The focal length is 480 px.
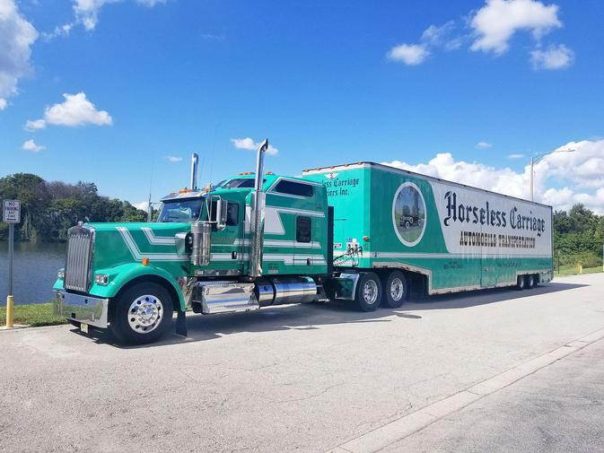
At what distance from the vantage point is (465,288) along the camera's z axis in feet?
53.5

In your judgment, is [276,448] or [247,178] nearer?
[276,448]

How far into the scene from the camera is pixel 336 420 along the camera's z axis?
464cm

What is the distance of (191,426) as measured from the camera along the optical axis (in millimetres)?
4379

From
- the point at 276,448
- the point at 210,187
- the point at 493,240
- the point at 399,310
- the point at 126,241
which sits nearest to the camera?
the point at 276,448

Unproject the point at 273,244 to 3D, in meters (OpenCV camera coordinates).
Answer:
(-0.63, 0.39, 10.42)

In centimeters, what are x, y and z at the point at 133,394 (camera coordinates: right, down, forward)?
(-188, 187, 529)

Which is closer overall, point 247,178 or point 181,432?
point 181,432

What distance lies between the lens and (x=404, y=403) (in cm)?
521

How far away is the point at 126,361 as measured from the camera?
22.3ft

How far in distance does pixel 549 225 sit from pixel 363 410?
70.8 feet

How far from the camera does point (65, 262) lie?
28.9 feet

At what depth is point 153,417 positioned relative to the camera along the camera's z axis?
4594 mm

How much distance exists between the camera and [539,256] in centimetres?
2194

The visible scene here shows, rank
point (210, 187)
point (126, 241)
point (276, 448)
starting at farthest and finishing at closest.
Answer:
point (210, 187)
point (126, 241)
point (276, 448)

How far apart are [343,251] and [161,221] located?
508cm

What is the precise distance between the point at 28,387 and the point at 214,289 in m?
3.95

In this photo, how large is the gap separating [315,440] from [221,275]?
19.0 ft

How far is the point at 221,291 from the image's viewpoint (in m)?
9.17

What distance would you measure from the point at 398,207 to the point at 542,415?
29.1 feet

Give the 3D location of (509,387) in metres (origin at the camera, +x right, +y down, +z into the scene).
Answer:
(2.61, 2.02, 5.98)

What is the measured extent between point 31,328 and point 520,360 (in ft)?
28.7

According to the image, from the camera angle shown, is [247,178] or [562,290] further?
[562,290]
